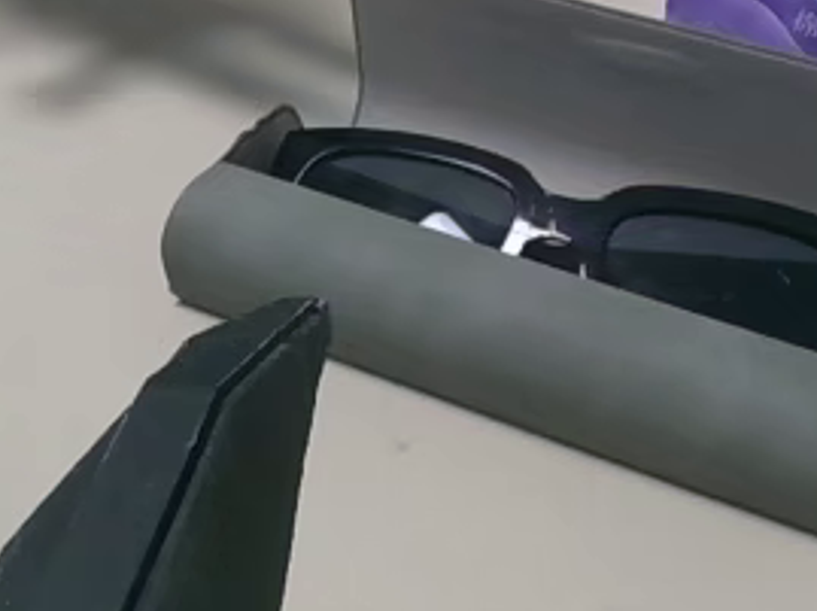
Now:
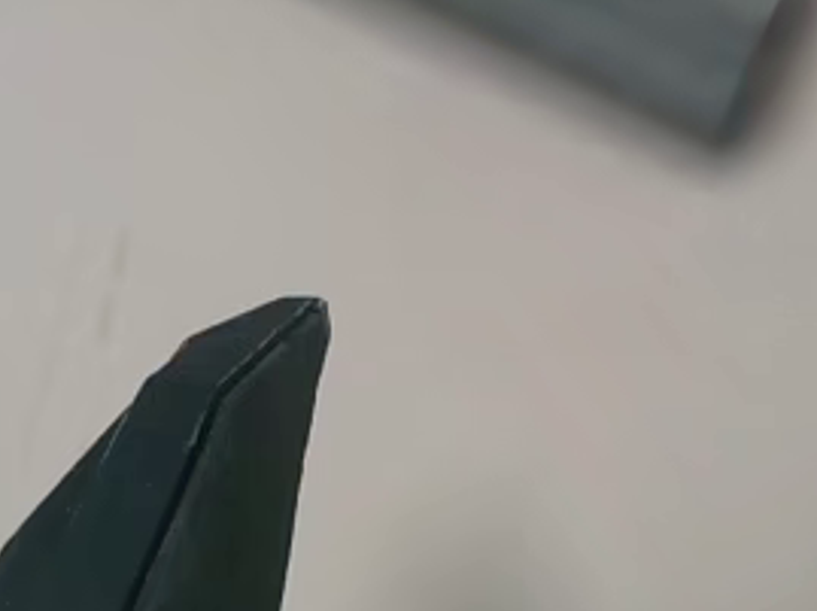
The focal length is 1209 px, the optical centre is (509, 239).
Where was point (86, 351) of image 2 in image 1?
out of view
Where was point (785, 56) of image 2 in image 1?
out of view
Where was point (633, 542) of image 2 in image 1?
out of view
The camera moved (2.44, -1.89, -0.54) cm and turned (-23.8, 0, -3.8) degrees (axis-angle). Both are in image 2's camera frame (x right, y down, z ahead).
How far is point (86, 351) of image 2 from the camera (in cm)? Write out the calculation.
Match in image 1: out of view, so can't triangulate
Estimated depth ≈ 20.5 cm
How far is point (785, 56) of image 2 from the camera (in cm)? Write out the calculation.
Match in image 1: out of view, so can't triangulate
Estimated depth ≈ 25.3 cm
